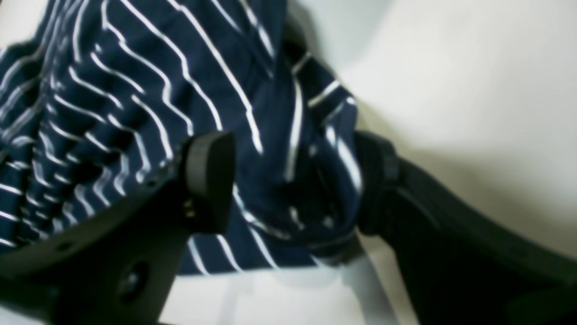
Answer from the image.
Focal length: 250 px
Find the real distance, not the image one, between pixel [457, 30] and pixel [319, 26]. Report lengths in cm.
9
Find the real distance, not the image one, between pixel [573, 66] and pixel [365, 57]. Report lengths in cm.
11
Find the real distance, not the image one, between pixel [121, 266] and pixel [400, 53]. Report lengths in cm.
18
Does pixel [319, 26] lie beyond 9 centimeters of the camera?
yes
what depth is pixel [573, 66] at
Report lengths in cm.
13
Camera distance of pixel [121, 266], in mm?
61
